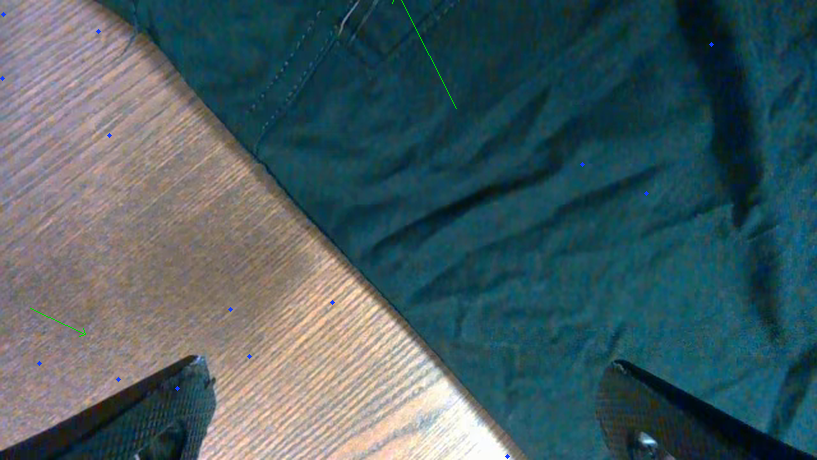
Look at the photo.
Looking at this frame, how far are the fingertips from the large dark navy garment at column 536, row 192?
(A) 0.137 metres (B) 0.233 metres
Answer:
A
